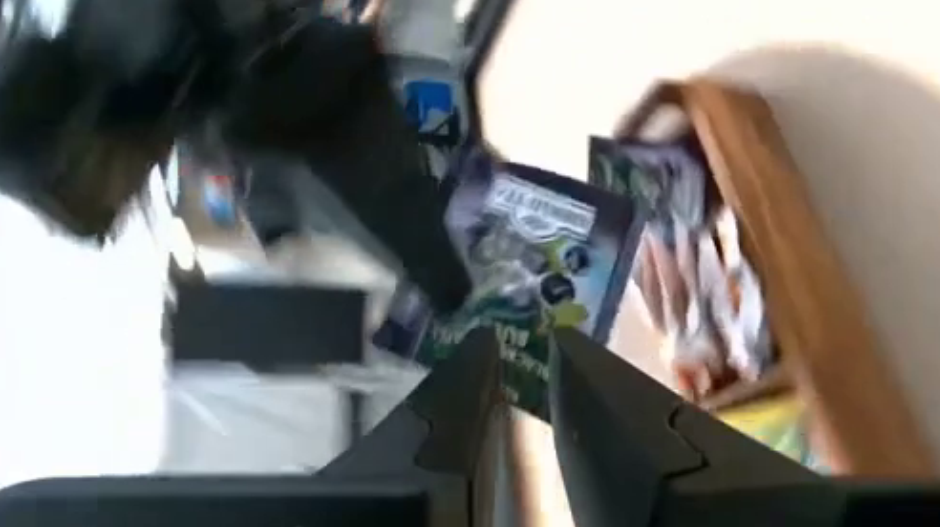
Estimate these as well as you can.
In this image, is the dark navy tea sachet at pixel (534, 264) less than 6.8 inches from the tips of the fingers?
yes
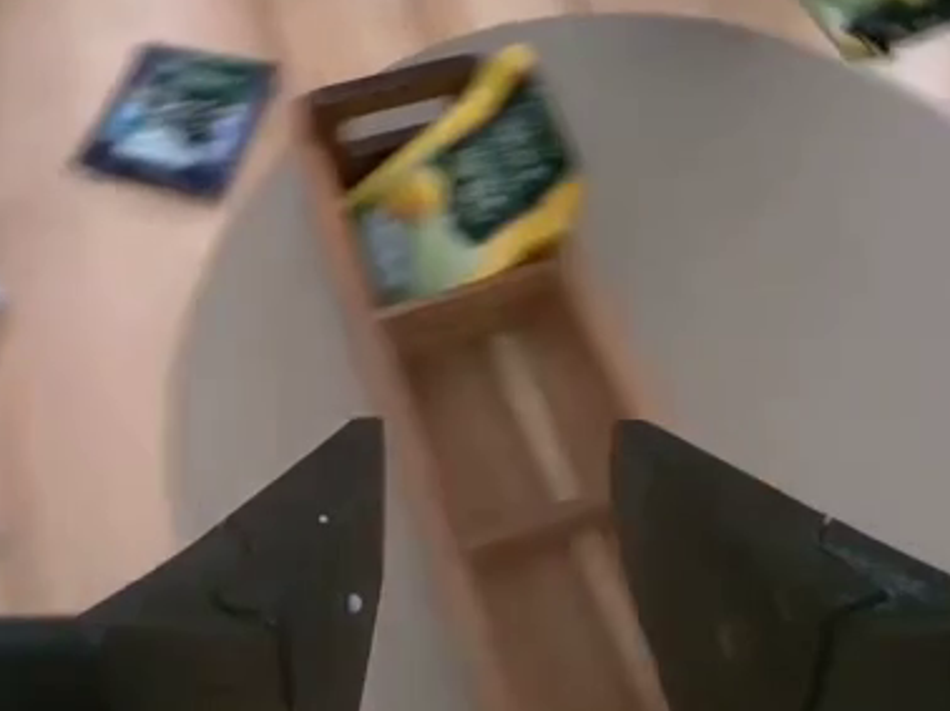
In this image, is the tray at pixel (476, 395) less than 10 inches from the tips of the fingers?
yes
